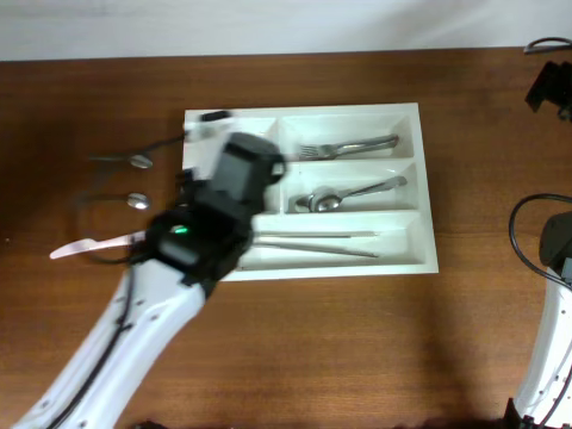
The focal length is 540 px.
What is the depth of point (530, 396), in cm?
68.2
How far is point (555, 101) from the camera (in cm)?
76.9
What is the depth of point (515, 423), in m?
0.703
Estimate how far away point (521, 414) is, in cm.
68.9
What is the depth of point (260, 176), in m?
0.539
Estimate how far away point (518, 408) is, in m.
0.700
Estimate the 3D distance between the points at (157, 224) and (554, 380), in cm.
50.6
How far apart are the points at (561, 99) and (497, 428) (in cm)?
46.3
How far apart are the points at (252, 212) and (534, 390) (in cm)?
42.2
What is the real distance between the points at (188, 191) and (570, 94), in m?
0.532
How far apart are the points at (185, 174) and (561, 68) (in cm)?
54.9
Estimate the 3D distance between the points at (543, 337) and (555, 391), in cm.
6.6
